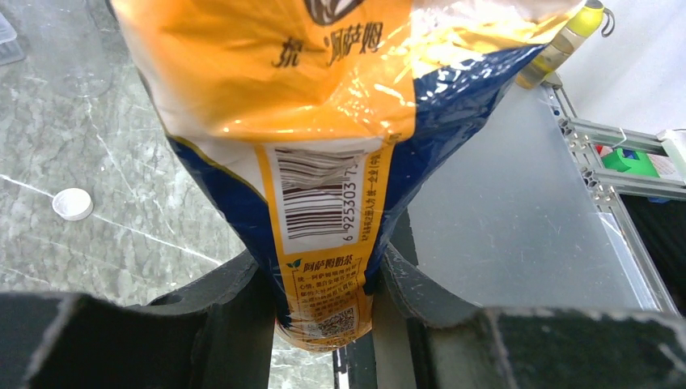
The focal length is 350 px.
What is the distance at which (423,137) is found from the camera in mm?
64

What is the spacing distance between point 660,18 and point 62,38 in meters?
1.559

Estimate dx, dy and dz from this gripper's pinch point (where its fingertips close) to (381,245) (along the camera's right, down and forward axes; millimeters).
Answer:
(16, -5, -60)

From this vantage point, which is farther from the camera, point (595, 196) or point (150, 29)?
point (595, 196)

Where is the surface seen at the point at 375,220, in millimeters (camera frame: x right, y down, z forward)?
(8, 5, 79)

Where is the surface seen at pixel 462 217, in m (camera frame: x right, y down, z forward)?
(0.175, 0.030, 0.509)

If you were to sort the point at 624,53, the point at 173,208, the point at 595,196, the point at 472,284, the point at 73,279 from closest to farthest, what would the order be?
1. the point at 73,279
2. the point at 173,208
3. the point at 472,284
4. the point at 595,196
5. the point at 624,53

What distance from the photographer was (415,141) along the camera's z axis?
0.064m

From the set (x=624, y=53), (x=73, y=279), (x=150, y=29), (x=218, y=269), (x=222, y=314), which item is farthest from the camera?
(x=624, y=53)

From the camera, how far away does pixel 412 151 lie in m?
0.066

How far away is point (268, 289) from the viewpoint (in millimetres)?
109

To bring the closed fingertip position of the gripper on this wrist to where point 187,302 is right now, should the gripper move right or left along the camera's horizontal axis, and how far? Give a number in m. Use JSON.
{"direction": "left", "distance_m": 0.026}

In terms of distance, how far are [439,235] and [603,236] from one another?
0.336 metres

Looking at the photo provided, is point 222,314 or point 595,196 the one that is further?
point 595,196

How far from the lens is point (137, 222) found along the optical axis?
0.368m

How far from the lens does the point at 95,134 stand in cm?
39.7

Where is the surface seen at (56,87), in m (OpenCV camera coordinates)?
(-0.339, -0.130, 0.409)

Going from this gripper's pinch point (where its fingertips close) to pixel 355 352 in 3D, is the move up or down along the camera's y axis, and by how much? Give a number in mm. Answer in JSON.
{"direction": "down", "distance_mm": 150}

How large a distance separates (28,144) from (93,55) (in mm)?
147

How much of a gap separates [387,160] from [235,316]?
1.88 inches

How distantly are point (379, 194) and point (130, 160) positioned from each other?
0.411 meters

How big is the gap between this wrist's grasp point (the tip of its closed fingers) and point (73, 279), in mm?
310

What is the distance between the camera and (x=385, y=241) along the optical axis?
0.294ft

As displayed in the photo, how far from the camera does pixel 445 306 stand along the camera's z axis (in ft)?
0.241

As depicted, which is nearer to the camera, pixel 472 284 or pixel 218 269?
pixel 218 269

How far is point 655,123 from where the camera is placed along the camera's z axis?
4.368 ft
